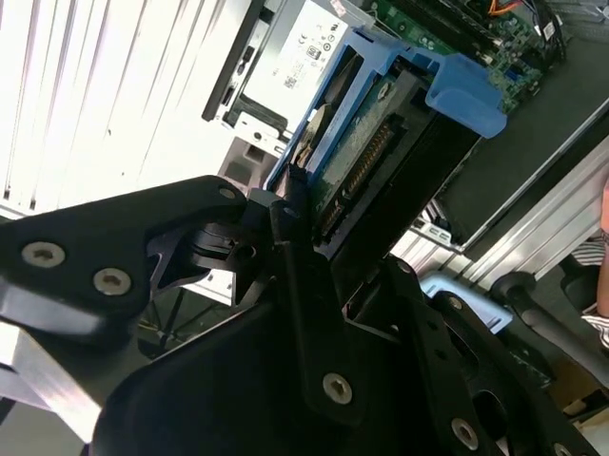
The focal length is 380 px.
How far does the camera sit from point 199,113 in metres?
0.54

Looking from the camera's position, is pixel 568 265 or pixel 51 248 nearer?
pixel 51 248

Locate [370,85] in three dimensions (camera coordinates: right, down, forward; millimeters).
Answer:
(24, -49, 132)

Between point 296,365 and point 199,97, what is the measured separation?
0.53 metres

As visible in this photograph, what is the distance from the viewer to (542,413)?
0.09m

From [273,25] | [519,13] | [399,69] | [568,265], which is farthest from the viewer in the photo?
[568,265]

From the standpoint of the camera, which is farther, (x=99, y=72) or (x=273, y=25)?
(x=99, y=72)

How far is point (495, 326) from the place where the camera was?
0.73 m

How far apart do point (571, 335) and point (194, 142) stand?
0.70 m

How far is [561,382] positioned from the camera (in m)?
2.01

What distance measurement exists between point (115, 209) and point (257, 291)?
1.56 inches

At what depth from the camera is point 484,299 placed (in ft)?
2.30

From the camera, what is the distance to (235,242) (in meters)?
0.11

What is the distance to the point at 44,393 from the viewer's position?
0.218ft

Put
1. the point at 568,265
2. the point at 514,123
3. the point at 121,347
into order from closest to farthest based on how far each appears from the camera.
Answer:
1. the point at 121,347
2. the point at 514,123
3. the point at 568,265

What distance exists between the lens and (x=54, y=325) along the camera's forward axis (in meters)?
0.06

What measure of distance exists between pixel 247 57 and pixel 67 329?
1.071 feet

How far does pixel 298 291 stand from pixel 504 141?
0.51 m

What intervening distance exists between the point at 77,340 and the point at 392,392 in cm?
6.2

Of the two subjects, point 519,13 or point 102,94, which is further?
point 102,94

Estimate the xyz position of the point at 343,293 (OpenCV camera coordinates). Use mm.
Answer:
(13, 22, 125)

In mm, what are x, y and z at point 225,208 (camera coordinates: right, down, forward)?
(-21, -5, 105)

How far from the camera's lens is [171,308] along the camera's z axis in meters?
1.74
